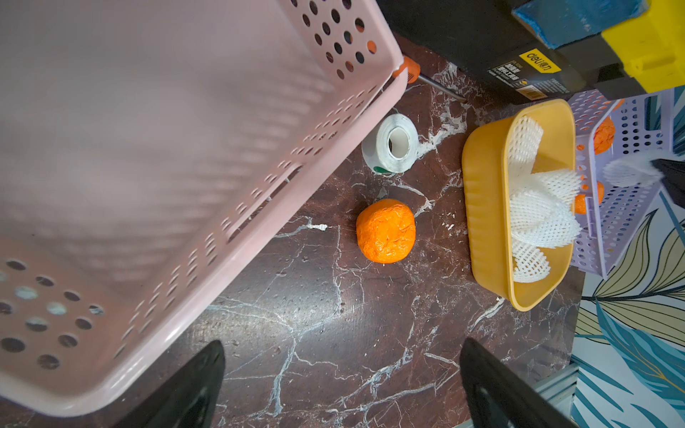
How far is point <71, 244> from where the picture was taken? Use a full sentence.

The distance from the camera to point <71, 244> is 15.8 cm.

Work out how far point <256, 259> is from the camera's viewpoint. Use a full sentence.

Point <256, 259> lies at roughly 21.6 cm from the camera.

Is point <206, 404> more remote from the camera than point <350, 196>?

no

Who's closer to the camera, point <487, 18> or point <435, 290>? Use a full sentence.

Of the two, point <487, 18> and point <435, 290>, the one nearest the camera is point <487, 18>.

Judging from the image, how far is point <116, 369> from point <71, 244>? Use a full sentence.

The real-world distance between point <116, 369> and point <71, 244> is approximately 9.9 cm.

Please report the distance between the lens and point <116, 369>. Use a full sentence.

In this image, the depth of point <116, 369> is roughly 11.2 cm.

